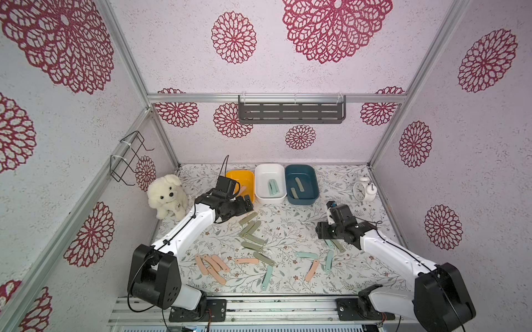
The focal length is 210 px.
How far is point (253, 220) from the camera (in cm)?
100.3
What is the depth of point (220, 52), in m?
0.818
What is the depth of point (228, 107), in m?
1.002
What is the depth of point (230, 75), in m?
0.886
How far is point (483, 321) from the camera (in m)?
0.638
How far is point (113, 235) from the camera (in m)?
0.769
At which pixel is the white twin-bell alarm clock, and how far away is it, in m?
(364, 192), 0.985 m
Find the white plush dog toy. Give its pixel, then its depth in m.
(166, 195), 0.881 m
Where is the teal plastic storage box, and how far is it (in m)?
(308, 175), 1.156 m
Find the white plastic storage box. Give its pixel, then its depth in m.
(270, 179), 1.155 m
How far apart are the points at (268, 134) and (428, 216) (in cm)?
82.4
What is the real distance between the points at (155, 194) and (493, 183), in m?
1.174
